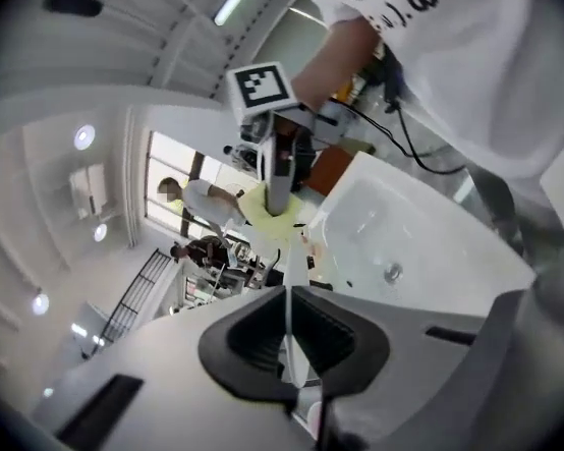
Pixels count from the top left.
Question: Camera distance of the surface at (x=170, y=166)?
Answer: 3.76 m

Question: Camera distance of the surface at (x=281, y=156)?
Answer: 0.17 m

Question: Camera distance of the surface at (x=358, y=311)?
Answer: 0.06 m

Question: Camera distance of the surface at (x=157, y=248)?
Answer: 5.21 m

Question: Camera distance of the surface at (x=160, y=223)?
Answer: 4.94 m

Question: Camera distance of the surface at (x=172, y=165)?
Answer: 3.76 m

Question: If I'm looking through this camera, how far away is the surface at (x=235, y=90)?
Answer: 0.13 m

